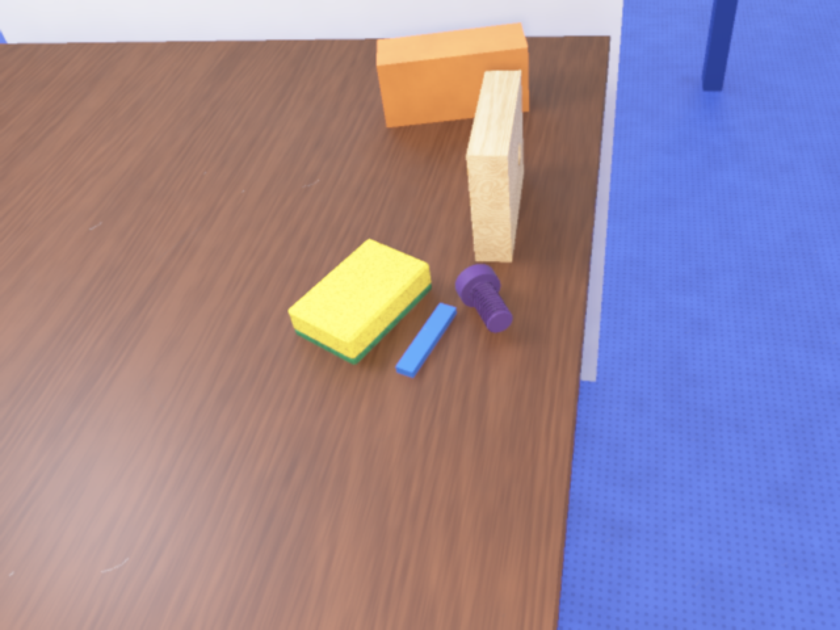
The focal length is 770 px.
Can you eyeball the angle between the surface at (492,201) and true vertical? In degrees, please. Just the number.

0

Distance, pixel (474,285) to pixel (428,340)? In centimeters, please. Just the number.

5.2

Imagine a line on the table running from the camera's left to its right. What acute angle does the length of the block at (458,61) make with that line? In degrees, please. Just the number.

1

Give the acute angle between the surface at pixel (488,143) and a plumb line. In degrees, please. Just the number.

90

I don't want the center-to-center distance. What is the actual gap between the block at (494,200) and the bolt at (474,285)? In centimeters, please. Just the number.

3.1

